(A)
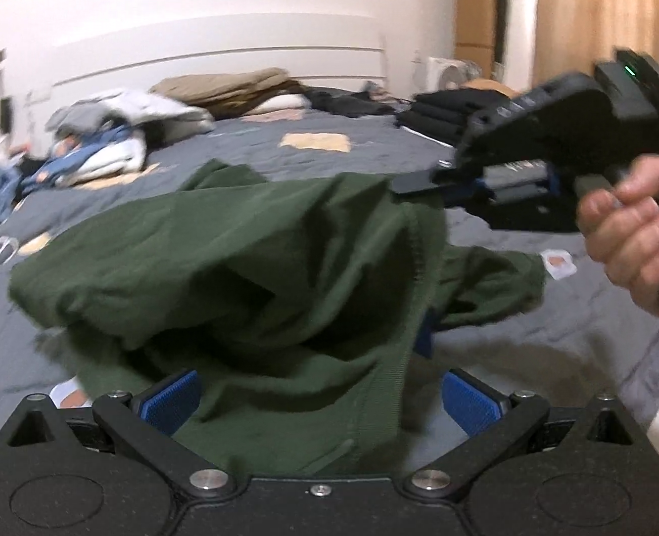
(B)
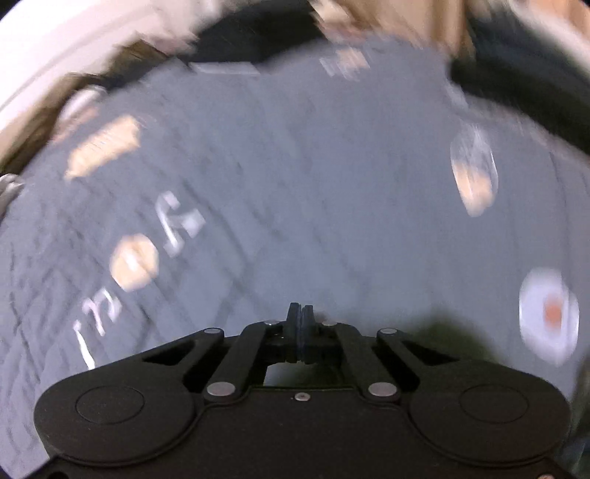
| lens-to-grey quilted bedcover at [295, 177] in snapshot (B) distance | 23.5 cm |
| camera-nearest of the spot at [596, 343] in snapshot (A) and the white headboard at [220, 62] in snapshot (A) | the spot at [596, 343] in snapshot (A) |
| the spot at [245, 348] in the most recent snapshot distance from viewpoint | 8.5 cm |
